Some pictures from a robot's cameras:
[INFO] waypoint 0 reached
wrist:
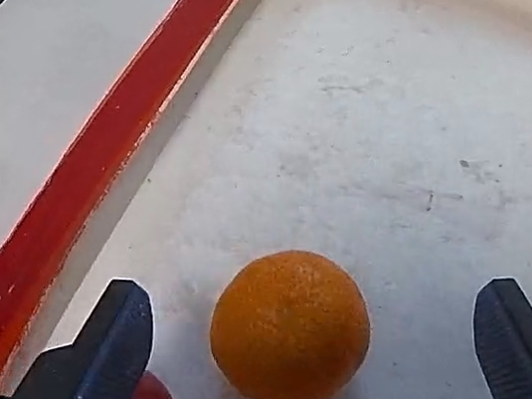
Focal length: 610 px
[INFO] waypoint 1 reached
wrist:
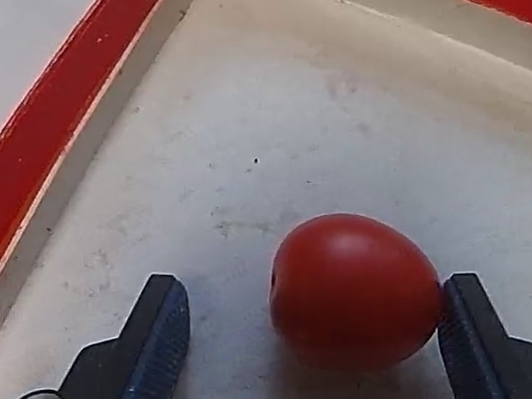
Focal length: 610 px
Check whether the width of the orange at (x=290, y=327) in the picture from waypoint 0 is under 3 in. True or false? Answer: True
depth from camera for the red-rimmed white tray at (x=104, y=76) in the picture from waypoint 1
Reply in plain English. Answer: Somewhere near 5.3 in.
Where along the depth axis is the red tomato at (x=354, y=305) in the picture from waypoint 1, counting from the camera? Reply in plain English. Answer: The camera is 4.2 in from the red tomato at (x=354, y=305) in the picture from waypoint 1.
